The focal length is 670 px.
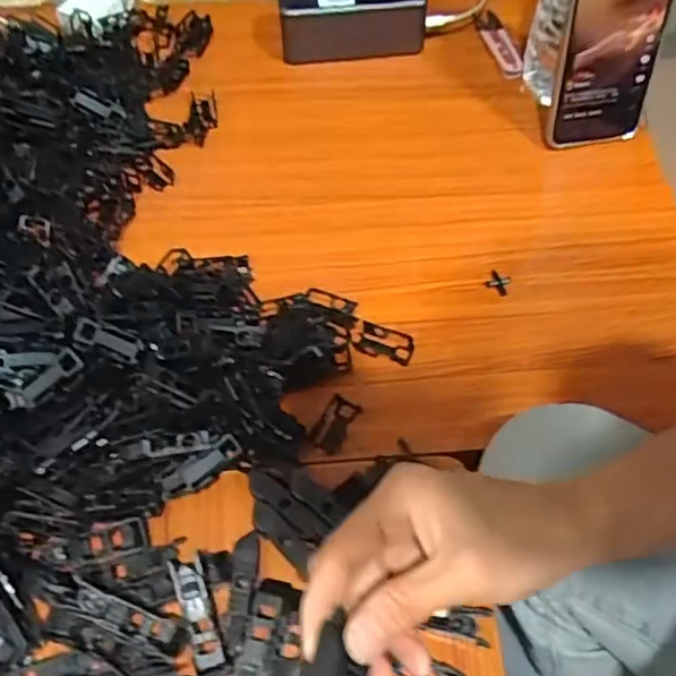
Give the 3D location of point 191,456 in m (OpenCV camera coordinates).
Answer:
(-0.085, 0.070, 0.389)

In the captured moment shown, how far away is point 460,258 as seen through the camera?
0.507 metres

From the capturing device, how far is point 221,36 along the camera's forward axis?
2.176 feet

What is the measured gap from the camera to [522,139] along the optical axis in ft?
1.889

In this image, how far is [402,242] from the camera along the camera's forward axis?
0.515 metres

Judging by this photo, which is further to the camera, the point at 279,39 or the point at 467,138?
the point at 279,39

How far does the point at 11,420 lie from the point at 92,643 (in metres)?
0.137

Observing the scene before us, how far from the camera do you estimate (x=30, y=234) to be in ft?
1.607

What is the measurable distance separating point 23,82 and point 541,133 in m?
0.407

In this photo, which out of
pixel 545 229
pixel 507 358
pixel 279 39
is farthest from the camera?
pixel 279 39

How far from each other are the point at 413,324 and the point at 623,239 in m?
0.180

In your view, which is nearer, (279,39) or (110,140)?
(110,140)

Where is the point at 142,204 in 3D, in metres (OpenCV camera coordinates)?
(-0.150, -0.101, 0.538)

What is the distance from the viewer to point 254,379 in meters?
0.421

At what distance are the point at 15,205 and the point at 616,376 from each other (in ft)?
1.405

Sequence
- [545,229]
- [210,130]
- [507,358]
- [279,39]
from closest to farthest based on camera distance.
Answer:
[507,358] → [545,229] → [210,130] → [279,39]

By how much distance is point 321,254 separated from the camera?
512mm

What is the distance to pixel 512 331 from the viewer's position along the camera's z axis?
0.467 metres

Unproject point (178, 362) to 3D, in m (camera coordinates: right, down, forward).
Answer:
(-0.095, 0.016, 0.409)

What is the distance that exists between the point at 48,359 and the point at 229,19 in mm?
417

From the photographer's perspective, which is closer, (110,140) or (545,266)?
(545,266)

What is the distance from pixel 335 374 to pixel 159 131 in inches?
10.32

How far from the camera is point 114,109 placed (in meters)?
0.567
